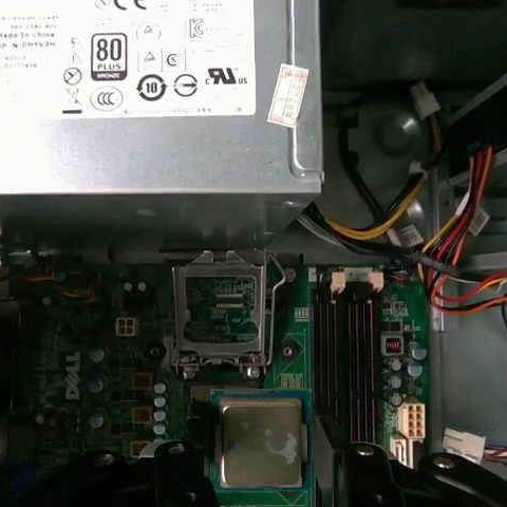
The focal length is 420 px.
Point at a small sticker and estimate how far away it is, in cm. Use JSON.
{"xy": [289, 89], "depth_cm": 10.1}
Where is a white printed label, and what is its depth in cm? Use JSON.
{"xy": [93, 58], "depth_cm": 10.1}
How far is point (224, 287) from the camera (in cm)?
23.6
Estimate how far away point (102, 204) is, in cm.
11.3
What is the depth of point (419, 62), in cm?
21.6
